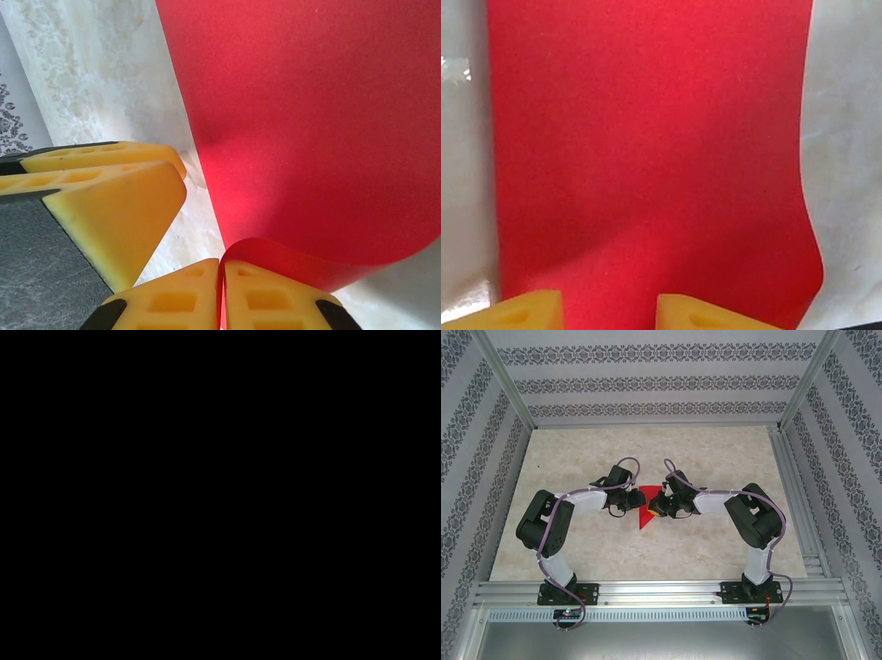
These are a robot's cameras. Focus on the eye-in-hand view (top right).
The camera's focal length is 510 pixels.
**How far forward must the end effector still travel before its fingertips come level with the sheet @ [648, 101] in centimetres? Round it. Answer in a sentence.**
The remaining forward travel before the fingers are even with the sheet @ [648, 101] is 4 centimetres.

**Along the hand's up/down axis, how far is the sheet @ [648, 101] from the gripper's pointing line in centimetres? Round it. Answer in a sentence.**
The vertical component of the sheet @ [648, 101]'s offset from the gripper axis, in the wrist image, is 3 centimetres up.

